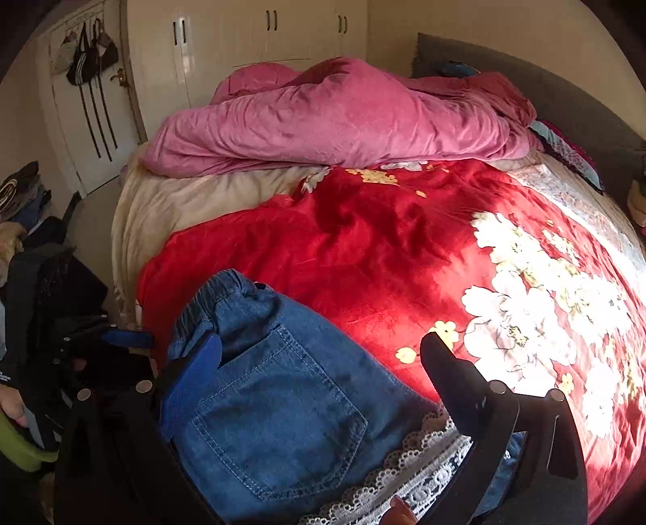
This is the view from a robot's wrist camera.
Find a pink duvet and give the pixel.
(343, 117)

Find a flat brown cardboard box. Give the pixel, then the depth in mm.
No flat brown cardboard box in view, so I can't say.

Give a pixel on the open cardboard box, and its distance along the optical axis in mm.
I can't tell, because I don't see any open cardboard box.

